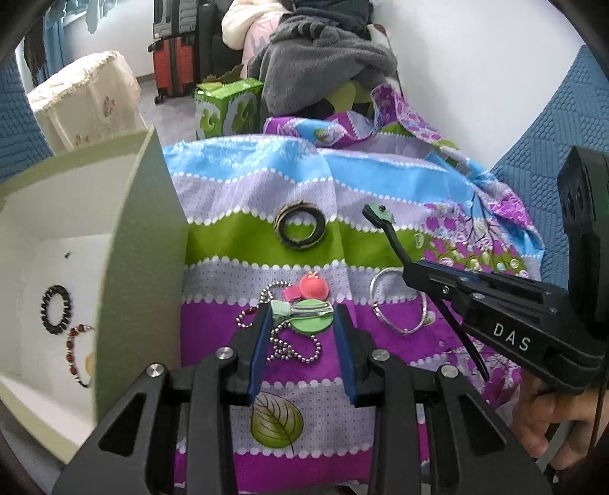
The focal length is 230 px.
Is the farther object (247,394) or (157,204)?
(157,204)

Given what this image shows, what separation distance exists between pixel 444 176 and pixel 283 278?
0.303 metres

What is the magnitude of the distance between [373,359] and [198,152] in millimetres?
267

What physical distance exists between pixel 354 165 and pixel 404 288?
169 millimetres

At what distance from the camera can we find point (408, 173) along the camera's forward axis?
30.2 centimetres

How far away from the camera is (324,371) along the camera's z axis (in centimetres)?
15.5

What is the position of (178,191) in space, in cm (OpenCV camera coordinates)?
(-12.6, -6.1, 21.0)

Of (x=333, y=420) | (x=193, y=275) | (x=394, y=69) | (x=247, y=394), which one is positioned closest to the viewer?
(x=247, y=394)

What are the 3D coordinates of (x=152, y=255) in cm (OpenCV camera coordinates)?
(-8.2, 0.3, 10.9)

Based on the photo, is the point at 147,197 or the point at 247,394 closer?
the point at 247,394

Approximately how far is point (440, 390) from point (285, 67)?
625 mm

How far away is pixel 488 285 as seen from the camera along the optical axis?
12.2cm

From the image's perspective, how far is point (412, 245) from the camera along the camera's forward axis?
0.767 ft

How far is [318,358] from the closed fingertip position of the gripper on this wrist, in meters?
0.056

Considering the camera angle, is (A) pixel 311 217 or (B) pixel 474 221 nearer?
(A) pixel 311 217

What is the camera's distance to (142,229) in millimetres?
96

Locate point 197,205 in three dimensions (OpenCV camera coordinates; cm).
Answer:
(-10.3, -4.4, 21.1)

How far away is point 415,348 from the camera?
0.587 feet

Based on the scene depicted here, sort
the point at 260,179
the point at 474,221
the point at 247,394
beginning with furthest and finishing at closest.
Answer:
the point at 474,221 > the point at 260,179 > the point at 247,394

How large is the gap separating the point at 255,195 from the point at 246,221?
28 mm

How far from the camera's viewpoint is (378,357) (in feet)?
0.248

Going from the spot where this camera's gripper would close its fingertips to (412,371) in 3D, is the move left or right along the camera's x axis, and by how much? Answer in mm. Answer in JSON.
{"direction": "right", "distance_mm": 41}

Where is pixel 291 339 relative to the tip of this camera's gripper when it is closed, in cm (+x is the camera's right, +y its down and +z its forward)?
(-0.8, 3.1, 3.5)

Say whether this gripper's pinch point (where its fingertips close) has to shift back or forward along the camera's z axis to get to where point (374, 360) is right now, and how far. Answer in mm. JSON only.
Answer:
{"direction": "back", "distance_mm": 56}

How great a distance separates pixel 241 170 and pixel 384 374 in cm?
23.8

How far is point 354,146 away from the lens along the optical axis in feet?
1.449

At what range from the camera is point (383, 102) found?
441mm
